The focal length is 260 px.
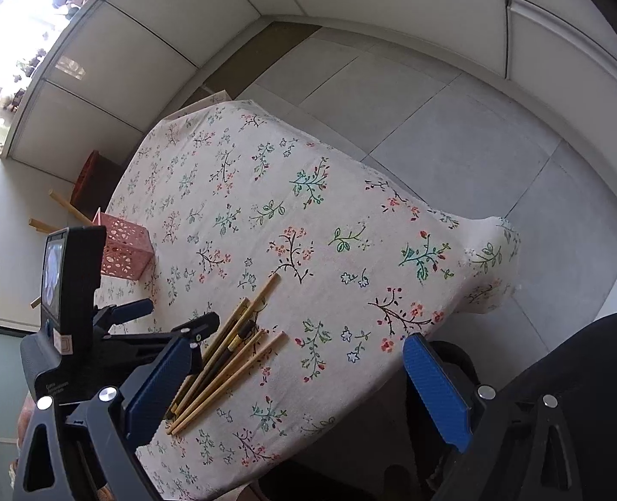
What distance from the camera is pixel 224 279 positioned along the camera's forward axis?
280 millimetres

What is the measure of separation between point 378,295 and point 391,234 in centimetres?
5.1

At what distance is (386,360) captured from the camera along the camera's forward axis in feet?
0.612

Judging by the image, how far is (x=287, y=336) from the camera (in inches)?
9.00

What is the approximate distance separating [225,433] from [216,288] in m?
0.168

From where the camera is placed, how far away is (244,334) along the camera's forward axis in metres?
0.247

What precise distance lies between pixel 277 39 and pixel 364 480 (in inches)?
57.91

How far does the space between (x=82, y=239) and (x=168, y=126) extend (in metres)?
0.436

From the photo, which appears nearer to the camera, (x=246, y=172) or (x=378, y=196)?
(x=378, y=196)

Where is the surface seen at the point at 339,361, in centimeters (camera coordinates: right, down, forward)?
(2.6, 9.1, 20.2)

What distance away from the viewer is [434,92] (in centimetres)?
49.9

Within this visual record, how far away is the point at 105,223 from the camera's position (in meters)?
0.308

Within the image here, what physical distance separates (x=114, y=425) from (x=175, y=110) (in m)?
1.378

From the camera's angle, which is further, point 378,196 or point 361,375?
point 378,196

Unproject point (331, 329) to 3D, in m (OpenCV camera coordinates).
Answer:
(0.019, 0.066, 0.213)

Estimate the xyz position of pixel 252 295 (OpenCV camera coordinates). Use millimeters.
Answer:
(-56, 45, 258)

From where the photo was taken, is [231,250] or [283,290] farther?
[231,250]

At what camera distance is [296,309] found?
0.232 meters

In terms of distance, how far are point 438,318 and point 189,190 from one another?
357mm

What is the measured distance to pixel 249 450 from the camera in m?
0.213

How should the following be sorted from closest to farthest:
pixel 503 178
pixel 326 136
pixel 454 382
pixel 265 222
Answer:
1. pixel 454 382
2. pixel 265 222
3. pixel 503 178
4. pixel 326 136

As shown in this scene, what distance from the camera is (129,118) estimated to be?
2.946 ft

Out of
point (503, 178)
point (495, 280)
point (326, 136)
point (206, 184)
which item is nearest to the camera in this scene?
point (495, 280)
